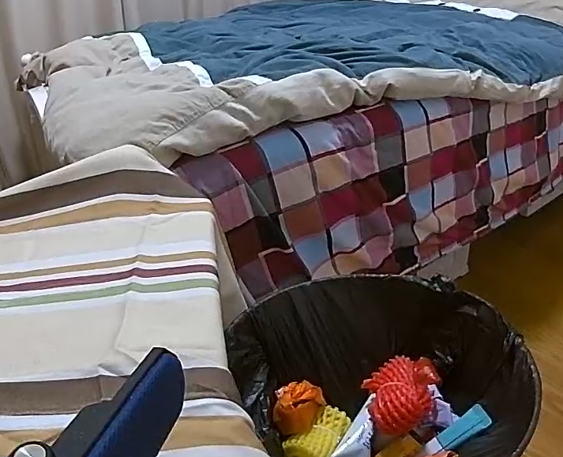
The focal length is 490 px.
<question>checking depth order, the spot at [168, 414] or the spot at [404, 343] nearer the camera?</question>
<answer>The spot at [168, 414]</answer>
<question>Checking: how far is the spot at [281, 139] from my camera right now?</question>
<answer>About 69.2 centimetres</answer>
<question>Distance, the spot at [398, 119] to the spot at [281, 139]?</question>
<answer>About 23.1 centimetres</answer>
<question>Give me the range from the camera to the spot at [79, 105].</question>
<answer>About 75.2 centimetres</answer>
<question>the depth at the spot at [172, 195]?</question>
<answer>About 51.0 centimetres</answer>
<question>Need depth of the spot at [398, 119] from the camera.</question>
<answer>About 79.7 centimetres</answer>
<question>How far would I have to move to get from the spot at [172, 195] to the spot at [222, 106] in a straight line?</question>
<answer>About 18.8 centimetres</answer>
<question>camera to the spot at [222, 106] distance pls</question>
<answer>About 64.3 centimetres</answer>
